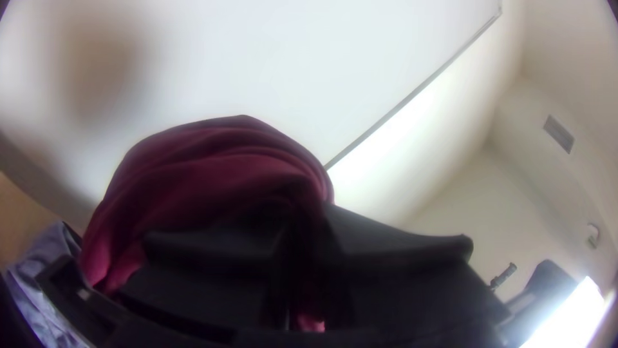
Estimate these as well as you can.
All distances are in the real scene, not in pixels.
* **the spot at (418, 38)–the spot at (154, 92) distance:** 0.533 meters
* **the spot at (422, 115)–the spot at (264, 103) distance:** 0.478 meters
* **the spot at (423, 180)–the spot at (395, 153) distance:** 0.370 meters
